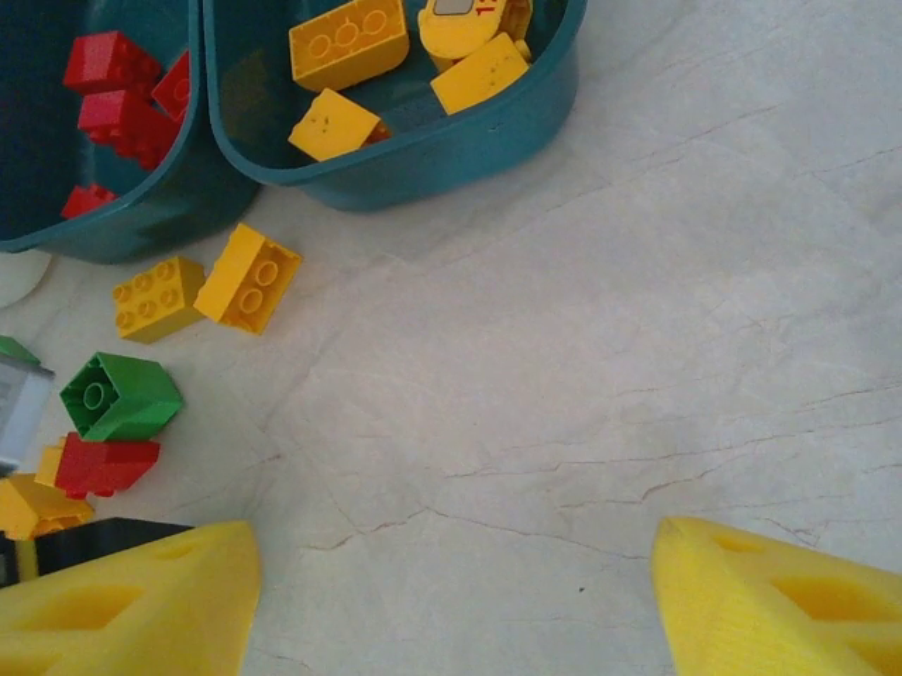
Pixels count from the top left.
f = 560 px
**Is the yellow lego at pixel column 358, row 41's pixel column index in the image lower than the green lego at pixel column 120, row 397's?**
no

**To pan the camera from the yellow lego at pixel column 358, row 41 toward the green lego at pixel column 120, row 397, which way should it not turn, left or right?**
right

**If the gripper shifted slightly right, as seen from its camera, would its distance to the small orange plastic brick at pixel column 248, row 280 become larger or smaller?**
larger

